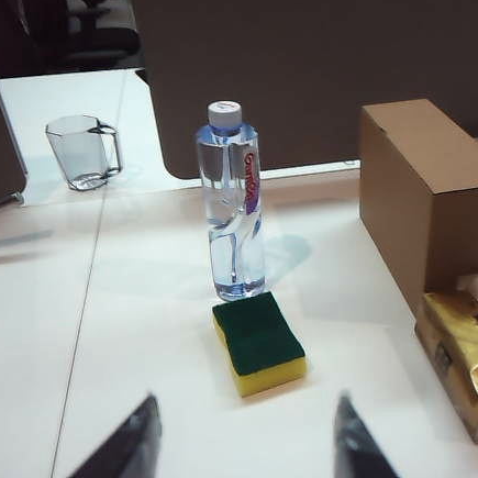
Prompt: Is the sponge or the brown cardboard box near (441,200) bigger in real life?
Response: The brown cardboard box

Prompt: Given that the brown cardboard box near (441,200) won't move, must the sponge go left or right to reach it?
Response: Right

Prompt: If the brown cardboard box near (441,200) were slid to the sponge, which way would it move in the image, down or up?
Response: Down

